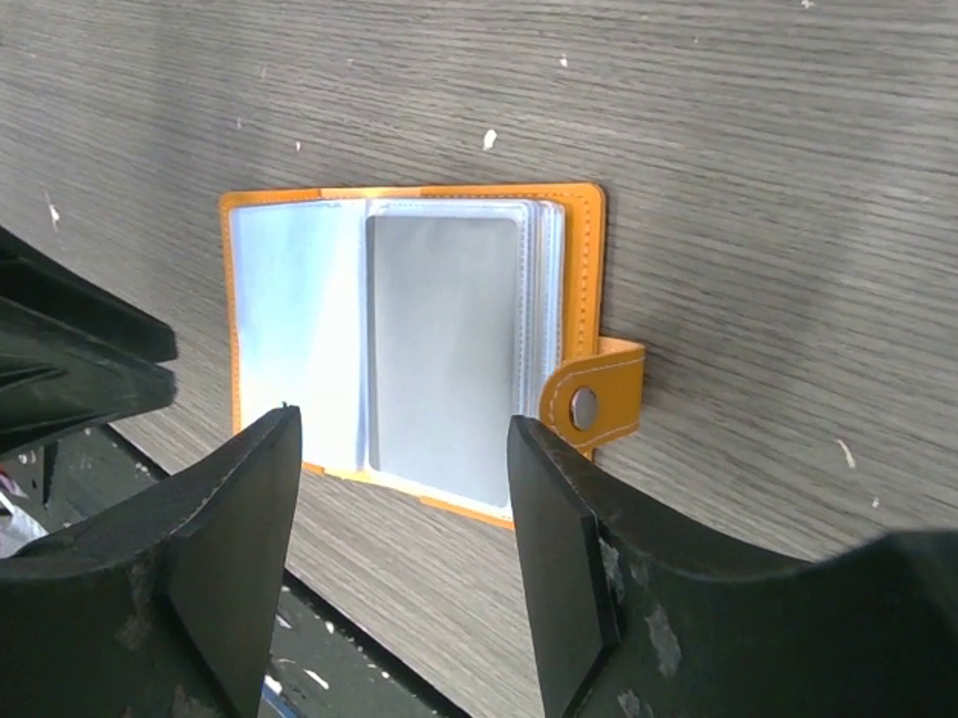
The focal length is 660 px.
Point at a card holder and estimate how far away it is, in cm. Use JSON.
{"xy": [413, 293], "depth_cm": 20.5}
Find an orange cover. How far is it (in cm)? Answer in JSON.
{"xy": [599, 359], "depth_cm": 15.7}
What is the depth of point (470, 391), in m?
0.199
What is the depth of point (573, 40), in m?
0.174
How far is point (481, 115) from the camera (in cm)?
19.3
